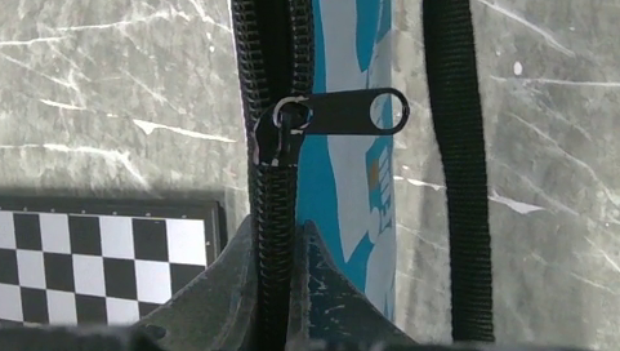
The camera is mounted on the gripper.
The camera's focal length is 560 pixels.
depth of point (17, 288) relative to point (398, 147), how much more
Report lengths in centimetres. Reply in plain English.
14.4 centimetres, approximately.

Is point (168, 320) more in the foreground than point (66, 278)?
Yes.

For point (509, 191) and point (7, 109), which is farther from the camera? Reply in plain English.
Point (7, 109) is more distant.

Camera-to-point (513, 330) range? Report lengths in centimetres. Reply in plain English.
Depth: 37.0 centimetres.

What's the as-the-crow-flies distance from point (168, 320) to point (66, 278)? Report lengths in centimetres. Reply in plain English.
Close to 47.0 centimetres.

What is the true 3D distance from point (17, 288) to point (509, 191)? Report lengths in centimetres. Reply in plain English.
They're about 45.2 centimetres apart.

